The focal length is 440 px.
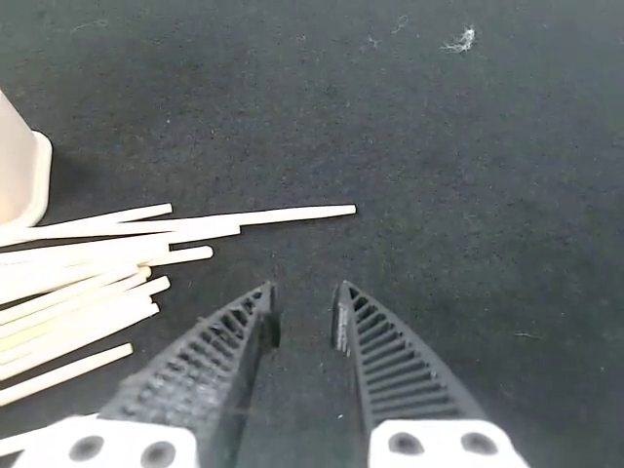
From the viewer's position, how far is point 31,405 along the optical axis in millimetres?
176

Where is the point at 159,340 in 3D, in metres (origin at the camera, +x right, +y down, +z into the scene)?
(-0.062, 0.047, 0.186)

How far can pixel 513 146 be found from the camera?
0.746 ft

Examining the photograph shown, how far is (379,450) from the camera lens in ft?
0.248

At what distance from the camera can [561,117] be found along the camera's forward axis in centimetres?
23.5

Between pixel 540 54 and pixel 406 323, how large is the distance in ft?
0.605

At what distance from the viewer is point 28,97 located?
26.2 cm

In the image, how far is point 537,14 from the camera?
27.6 centimetres

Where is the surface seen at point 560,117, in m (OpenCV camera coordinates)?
(0.134, -0.058, 0.235)

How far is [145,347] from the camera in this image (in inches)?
7.30

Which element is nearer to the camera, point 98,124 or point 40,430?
point 40,430

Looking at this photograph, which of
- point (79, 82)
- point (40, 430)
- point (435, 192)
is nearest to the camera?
point (40, 430)

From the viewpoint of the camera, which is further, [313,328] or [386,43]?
[386,43]

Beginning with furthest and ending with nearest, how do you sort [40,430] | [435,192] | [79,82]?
[79,82], [435,192], [40,430]

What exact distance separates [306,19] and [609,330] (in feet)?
0.782

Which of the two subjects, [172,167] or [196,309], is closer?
[196,309]

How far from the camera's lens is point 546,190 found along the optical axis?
21.4 centimetres

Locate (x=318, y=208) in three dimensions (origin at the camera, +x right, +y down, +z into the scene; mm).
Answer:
(6, -9, 214)

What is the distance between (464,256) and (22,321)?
0.194 m

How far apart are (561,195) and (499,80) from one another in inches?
3.09

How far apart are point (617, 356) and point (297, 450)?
0.131 m

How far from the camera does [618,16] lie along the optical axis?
272mm

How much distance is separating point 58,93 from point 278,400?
0.218 meters
